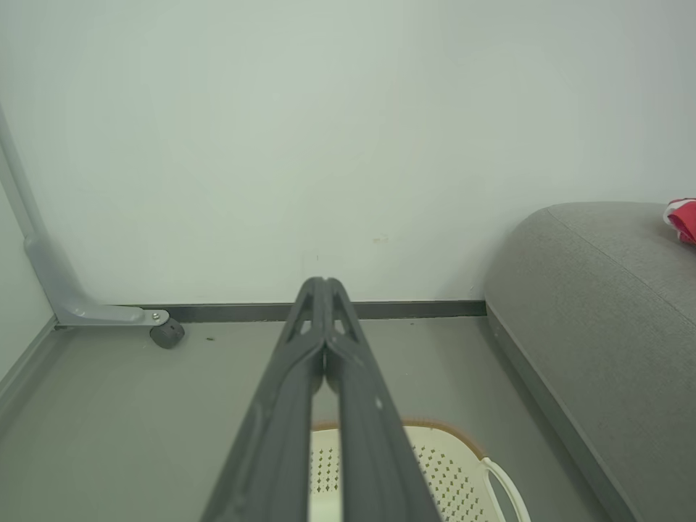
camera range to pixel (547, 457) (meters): 0.603
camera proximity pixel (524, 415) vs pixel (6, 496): pixel (6, 496)
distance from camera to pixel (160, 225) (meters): 0.649
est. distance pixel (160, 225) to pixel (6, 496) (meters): 0.482
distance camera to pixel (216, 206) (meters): 0.649
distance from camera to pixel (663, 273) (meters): 0.482
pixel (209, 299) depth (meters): 0.758
